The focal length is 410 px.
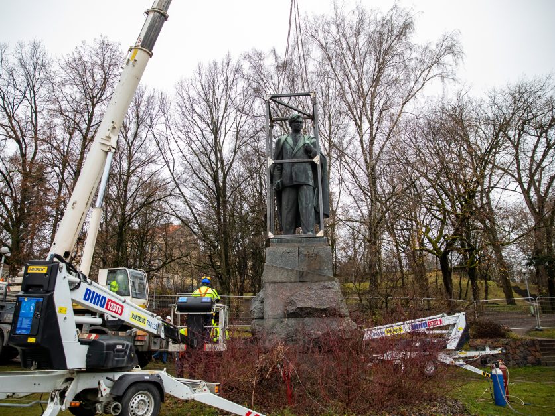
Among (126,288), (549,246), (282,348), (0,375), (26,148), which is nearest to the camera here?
(0,375)

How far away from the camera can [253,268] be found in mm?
30800

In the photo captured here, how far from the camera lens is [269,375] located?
226 inches

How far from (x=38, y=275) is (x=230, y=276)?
22636 mm

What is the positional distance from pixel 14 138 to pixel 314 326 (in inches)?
787

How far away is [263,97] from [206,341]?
65.2 ft

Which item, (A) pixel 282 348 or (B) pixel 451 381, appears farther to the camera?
(B) pixel 451 381

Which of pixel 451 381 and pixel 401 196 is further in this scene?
pixel 401 196

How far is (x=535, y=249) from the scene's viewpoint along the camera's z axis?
25655mm

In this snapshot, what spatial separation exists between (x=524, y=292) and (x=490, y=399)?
28.4 metres

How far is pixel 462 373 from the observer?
28.1ft

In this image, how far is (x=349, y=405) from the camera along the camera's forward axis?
5633 millimetres

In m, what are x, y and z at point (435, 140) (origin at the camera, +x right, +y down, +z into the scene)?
(8.76, -3.73, 23.25)

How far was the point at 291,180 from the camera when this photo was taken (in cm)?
797

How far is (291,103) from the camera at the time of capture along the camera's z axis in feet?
79.7

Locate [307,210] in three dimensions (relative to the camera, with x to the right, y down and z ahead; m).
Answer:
(0.56, 0.05, 7.87)

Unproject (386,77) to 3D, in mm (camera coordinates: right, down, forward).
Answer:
(5677, -6847, 21833)

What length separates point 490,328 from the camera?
15.3 m

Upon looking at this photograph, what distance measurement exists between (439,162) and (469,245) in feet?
15.3

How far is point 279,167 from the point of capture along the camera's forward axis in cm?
815

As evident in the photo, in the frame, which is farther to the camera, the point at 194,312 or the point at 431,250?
the point at 431,250

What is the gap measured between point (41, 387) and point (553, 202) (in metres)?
28.3

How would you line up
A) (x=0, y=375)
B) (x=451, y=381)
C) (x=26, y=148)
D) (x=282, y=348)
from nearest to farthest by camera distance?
(x=0, y=375), (x=282, y=348), (x=451, y=381), (x=26, y=148)
